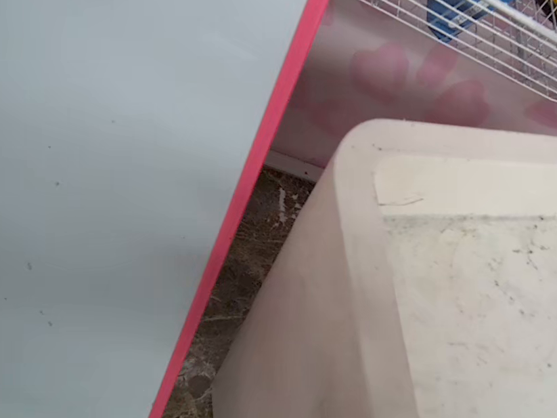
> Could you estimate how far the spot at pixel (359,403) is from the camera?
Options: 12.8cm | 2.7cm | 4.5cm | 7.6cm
12.8cm
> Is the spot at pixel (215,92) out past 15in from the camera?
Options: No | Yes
No
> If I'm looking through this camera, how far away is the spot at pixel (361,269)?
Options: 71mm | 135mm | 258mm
135mm
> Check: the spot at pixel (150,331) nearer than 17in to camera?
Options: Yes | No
Yes
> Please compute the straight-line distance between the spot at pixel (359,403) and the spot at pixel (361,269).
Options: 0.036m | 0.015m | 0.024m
0.036m
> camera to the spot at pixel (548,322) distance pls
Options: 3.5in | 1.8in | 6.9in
6.9in
